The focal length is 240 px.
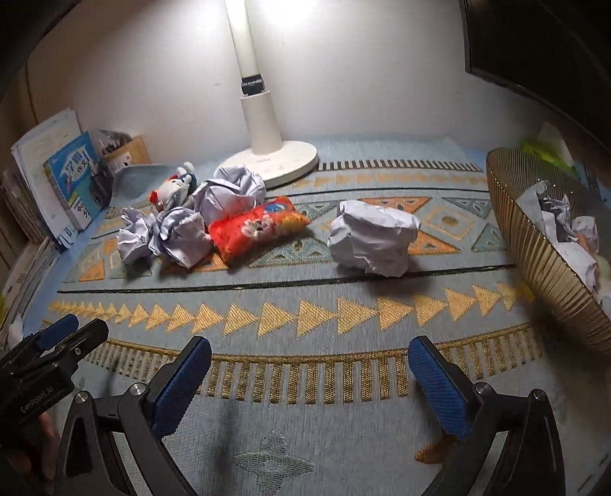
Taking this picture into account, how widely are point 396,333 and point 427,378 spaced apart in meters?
0.052

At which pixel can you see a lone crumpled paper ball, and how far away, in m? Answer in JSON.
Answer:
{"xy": [372, 239], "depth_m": 0.140}

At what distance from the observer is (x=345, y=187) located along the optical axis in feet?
0.855

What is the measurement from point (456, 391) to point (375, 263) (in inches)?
3.81

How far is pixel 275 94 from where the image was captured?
0.315 metres

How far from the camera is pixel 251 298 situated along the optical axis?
17.2cm

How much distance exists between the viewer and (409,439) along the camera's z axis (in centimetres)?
9.3

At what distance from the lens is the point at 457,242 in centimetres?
18.2

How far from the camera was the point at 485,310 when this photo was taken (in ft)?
0.441

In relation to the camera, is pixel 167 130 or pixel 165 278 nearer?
pixel 165 278

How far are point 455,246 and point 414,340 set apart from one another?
0.394 ft

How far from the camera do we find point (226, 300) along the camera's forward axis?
17.5cm

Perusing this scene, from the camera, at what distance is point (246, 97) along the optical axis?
0.859 ft

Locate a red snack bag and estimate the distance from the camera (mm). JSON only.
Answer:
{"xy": [256, 229], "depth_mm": 195}

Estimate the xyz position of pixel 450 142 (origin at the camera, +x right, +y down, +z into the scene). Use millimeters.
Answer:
(264, -239, 329)

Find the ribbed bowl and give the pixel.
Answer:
(535,244)

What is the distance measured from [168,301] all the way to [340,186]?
0.731 ft

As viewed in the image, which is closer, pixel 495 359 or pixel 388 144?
pixel 495 359

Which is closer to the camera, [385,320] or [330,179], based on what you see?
[385,320]

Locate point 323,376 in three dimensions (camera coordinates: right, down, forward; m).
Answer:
(0.009, 0.061, 0.128)
